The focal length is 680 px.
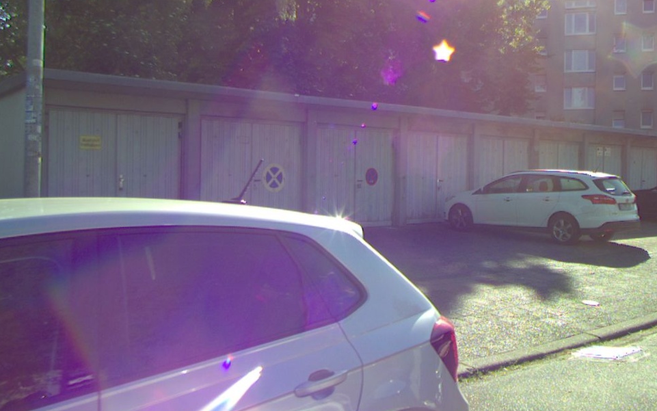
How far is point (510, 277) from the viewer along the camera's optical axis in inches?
371

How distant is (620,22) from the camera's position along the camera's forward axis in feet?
158

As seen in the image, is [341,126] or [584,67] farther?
[584,67]

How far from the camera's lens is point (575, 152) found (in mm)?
21553

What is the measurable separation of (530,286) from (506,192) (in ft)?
21.4

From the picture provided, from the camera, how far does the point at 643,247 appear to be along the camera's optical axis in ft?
42.9

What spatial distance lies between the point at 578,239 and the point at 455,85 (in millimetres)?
20529

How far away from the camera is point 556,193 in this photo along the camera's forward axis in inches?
558

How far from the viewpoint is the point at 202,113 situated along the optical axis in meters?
13.0

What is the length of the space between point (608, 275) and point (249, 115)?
724 cm

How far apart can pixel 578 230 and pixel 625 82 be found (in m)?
39.5

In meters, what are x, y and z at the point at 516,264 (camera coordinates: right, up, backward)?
(2.93, -0.88, -10.65)

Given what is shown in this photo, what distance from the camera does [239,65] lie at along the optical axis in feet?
82.2

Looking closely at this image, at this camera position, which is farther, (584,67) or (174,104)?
(584,67)

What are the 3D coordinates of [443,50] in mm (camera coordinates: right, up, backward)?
(5794, 7541, -34028)

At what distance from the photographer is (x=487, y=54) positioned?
100ft

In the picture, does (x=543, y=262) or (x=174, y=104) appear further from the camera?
(x=174, y=104)

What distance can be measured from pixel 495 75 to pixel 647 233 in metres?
15.9

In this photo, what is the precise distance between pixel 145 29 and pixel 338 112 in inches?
309

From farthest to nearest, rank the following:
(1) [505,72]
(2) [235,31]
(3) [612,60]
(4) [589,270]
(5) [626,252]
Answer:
(3) [612,60] → (1) [505,72] → (2) [235,31] → (5) [626,252] → (4) [589,270]

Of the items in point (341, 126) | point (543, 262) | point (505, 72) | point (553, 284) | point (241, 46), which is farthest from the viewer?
point (505, 72)

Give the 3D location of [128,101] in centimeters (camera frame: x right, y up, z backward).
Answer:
(-352, 177, -1189)

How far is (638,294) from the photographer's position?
28.4 ft
